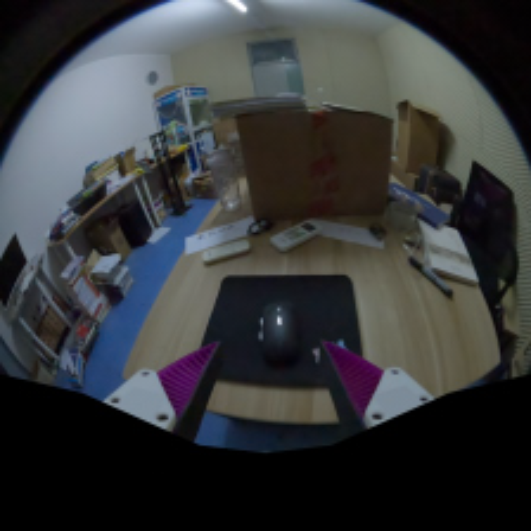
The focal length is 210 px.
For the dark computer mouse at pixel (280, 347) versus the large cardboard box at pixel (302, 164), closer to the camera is the dark computer mouse.
